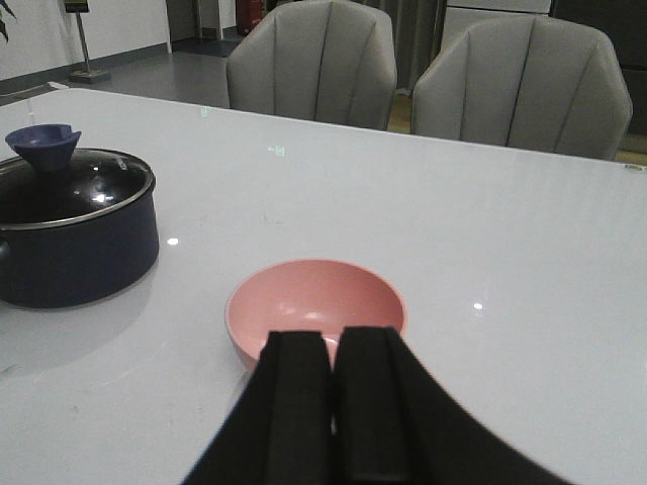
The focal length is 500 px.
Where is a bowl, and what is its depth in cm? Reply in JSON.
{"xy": [314, 304], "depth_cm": 42.4}
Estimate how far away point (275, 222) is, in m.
0.60
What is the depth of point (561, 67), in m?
1.16
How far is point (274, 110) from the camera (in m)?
1.44
